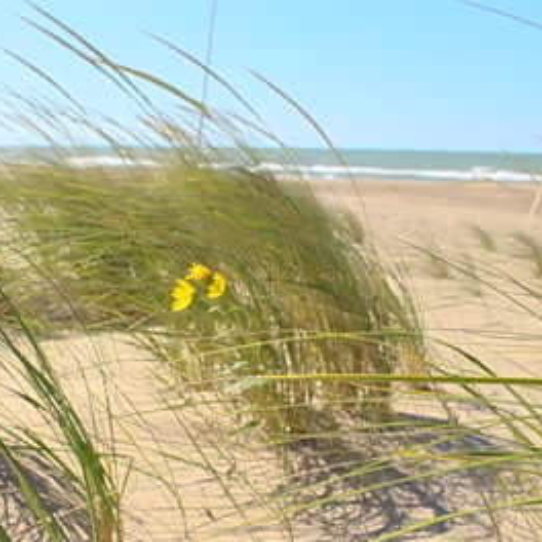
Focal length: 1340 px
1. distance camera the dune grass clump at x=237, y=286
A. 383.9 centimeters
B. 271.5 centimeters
A
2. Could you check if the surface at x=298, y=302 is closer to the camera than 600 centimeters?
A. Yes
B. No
A
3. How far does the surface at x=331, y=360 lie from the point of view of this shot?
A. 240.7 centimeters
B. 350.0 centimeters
B
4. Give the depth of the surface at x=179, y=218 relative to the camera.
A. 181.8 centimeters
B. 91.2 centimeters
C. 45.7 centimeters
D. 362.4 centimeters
D
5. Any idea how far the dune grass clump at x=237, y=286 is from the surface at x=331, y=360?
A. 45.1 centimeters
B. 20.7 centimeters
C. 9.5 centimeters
A
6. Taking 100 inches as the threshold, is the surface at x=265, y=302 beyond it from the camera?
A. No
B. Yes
B
